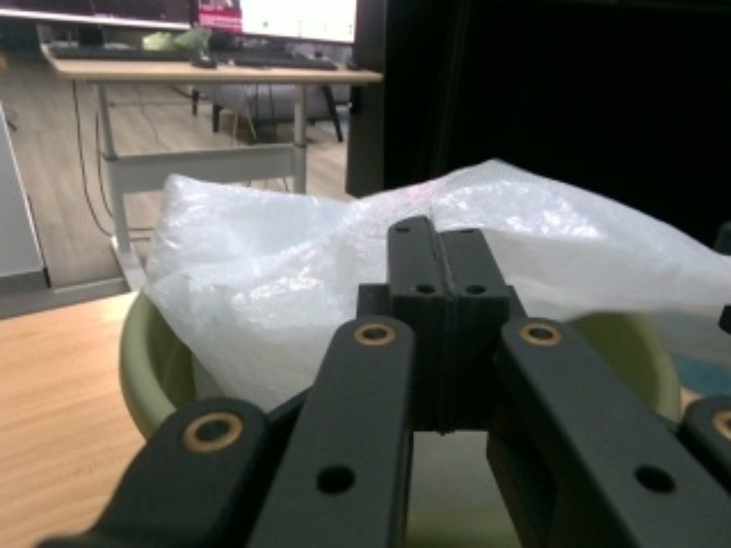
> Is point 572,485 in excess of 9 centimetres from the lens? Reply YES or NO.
NO
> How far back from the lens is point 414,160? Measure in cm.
186.3
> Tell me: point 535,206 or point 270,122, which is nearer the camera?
point 535,206
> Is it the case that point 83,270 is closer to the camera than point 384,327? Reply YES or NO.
NO
